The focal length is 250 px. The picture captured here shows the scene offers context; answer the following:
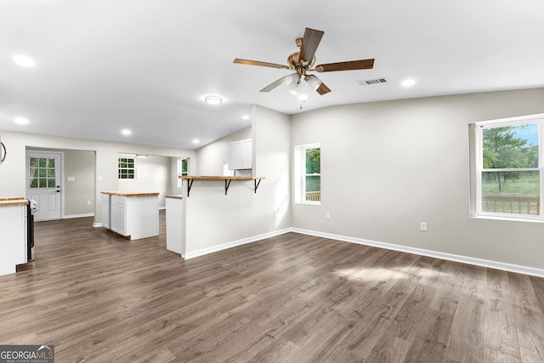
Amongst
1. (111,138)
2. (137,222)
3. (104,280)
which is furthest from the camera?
(111,138)

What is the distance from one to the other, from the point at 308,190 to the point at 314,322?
3.56m

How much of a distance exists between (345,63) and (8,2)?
279cm

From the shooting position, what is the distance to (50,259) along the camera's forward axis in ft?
12.0

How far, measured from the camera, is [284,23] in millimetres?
2188

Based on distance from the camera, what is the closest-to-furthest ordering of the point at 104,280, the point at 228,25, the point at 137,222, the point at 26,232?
the point at 228,25, the point at 104,280, the point at 26,232, the point at 137,222

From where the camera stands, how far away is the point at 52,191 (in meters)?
7.59

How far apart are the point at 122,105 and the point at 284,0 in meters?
3.96

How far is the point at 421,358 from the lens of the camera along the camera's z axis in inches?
64.7

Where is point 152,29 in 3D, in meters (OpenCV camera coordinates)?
(-1.15, -1.46, 2.36)

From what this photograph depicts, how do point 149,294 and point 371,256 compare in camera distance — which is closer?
point 149,294

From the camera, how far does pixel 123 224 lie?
4.92 meters

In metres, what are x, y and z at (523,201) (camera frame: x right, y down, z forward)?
(3.35, 0.26, 3.28)

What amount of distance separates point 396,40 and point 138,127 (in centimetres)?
567

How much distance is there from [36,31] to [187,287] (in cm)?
294

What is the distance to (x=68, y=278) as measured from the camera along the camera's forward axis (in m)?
2.95

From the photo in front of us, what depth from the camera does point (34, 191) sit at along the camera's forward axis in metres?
7.29

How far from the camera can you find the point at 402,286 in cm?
271

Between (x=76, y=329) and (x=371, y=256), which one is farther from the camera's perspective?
(x=371, y=256)

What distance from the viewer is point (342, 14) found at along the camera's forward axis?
2027 mm

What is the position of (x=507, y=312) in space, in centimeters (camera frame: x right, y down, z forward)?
(210, 117, 220)

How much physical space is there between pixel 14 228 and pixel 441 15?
521 cm

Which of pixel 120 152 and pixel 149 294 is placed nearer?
pixel 149 294
